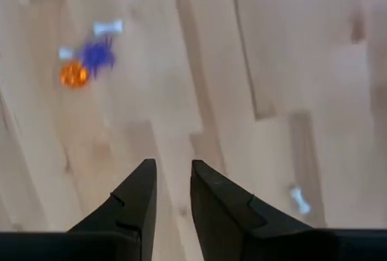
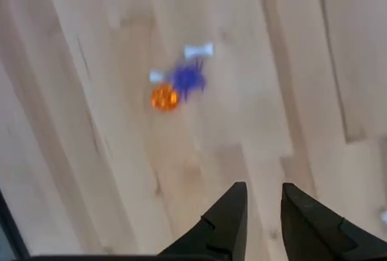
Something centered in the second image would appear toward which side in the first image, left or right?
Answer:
left
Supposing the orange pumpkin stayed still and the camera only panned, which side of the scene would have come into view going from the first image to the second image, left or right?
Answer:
left
